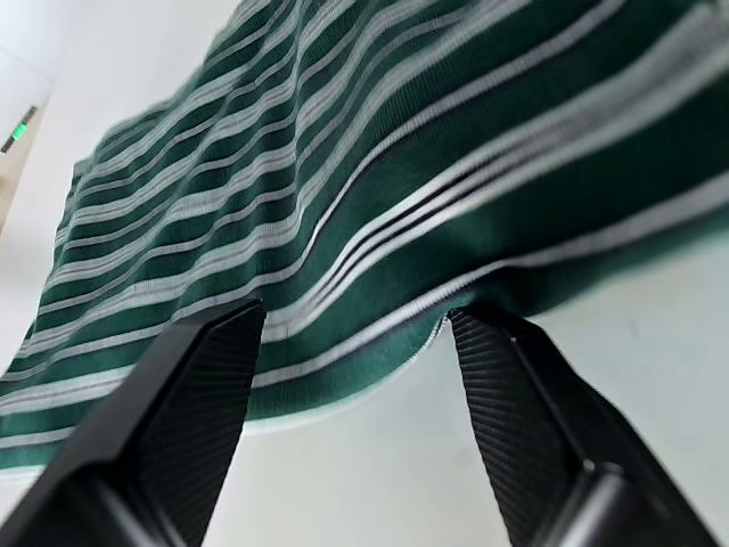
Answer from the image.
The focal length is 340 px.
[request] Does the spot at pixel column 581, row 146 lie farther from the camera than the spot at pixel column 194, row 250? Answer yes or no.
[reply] no
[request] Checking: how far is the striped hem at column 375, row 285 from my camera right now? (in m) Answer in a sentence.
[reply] The photo places the striped hem at column 375, row 285 at a depth of 0.099 m.
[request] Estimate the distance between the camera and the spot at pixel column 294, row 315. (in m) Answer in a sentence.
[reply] The spot at pixel column 294, row 315 appears at a camera distance of 0.120 m.
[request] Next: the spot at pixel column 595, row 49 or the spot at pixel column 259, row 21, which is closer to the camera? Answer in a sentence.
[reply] Comparing the spot at pixel column 595, row 49 with the spot at pixel column 259, row 21, the nearer to the camera is the spot at pixel column 595, row 49.
